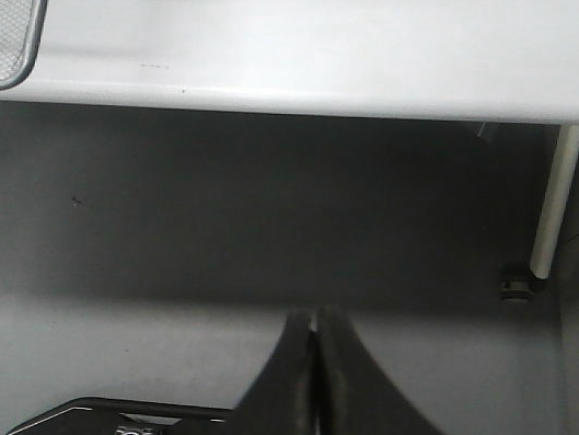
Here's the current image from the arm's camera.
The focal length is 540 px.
Seen from the camera, point (x=560, y=146) lies at a depth of 852mm.
The distance separating point (x=471, y=146) and point (x=277, y=249) is roughly 492mm.
The estimated depth of point (x=396, y=283) from the camera is 1120mm.
Seen from the camera, point (x=277, y=249) lies at a depth of 1152mm.
As far as I can tell, point (x=311, y=283) is 1129mm from the camera.
The scene depth at point (x=394, y=254) is 1137mm.
